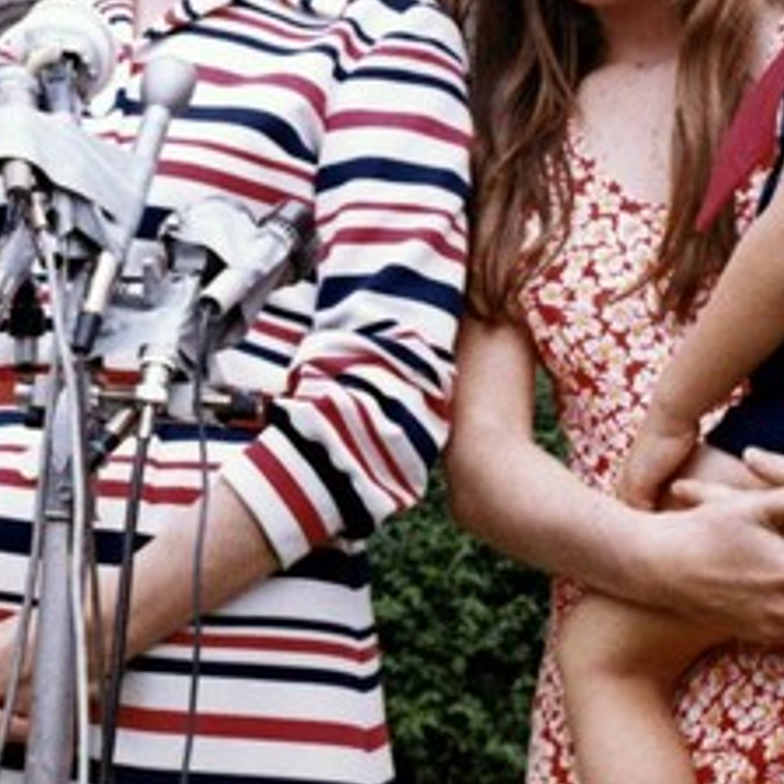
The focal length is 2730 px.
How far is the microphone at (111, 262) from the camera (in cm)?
192.6
